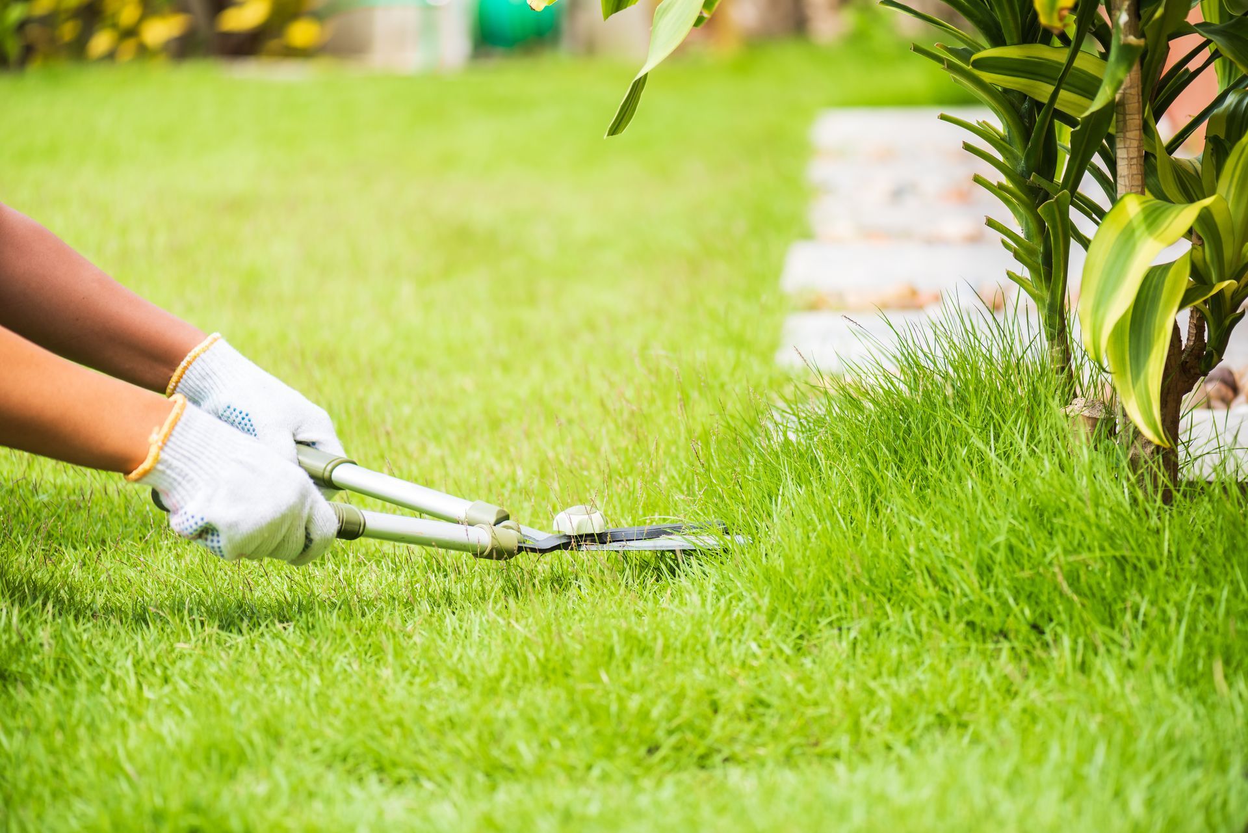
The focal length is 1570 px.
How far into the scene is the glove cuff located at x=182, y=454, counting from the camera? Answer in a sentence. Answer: The estimated depth of the glove cuff located at x=182, y=454 from the camera is 1.32 metres.
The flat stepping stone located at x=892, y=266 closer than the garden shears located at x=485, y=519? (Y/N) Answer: N
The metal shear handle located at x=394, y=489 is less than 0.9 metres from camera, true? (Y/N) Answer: N
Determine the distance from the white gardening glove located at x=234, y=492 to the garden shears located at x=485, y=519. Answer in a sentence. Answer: The garden shears located at x=485, y=519 lie at a distance from the white gardening glove located at x=234, y=492 of about 0.25 metres.
